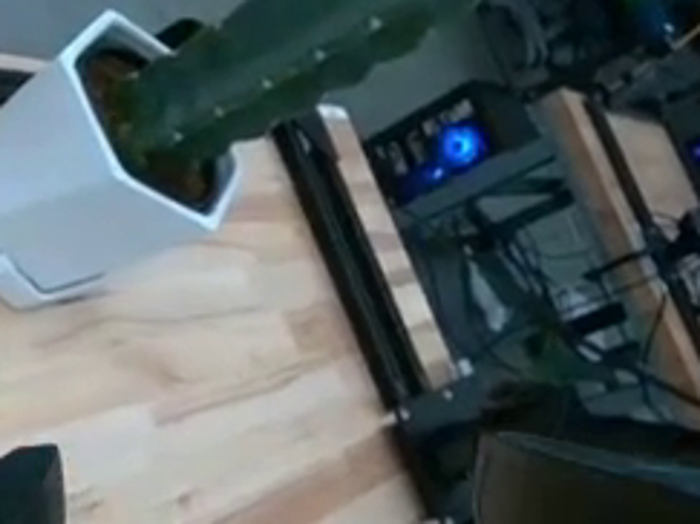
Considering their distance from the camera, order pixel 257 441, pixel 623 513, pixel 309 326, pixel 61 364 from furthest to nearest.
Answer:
1. pixel 309 326
2. pixel 257 441
3. pixel 61 364
4. pixel 623 513

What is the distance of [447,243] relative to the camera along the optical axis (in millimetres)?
2902

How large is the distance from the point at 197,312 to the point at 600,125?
5.550 feet

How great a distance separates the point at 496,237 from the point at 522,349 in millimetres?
370

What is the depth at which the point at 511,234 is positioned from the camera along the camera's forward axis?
317.0cm

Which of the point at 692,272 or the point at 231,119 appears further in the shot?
the point at 692,272

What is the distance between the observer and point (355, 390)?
889 millimetres

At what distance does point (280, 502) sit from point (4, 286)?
0.947 feet

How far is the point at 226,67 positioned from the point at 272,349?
1.149 ft

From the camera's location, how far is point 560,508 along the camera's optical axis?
0.087 m

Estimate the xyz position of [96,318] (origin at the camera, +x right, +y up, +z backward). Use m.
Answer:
(-0.176, -0.039, -0.628)

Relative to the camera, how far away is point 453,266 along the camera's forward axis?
113.10 inches

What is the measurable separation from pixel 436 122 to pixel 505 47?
2063mm

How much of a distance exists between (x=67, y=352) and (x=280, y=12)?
261 mm

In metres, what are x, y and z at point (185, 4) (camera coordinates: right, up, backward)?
(-0.465, 0.719, -2.612)

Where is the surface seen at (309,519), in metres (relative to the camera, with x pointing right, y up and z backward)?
(-0.034, -0.207, -0.745)

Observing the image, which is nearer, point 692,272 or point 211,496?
point 211,496

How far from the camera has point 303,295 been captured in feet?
2.892

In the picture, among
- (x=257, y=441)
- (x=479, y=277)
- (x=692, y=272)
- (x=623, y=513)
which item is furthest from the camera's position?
(x=479, y=277)

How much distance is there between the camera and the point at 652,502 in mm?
81

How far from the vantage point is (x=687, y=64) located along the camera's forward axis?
434.5 centimetres

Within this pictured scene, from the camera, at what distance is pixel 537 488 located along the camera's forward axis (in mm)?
91

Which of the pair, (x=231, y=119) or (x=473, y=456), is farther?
(x=473, y=456)
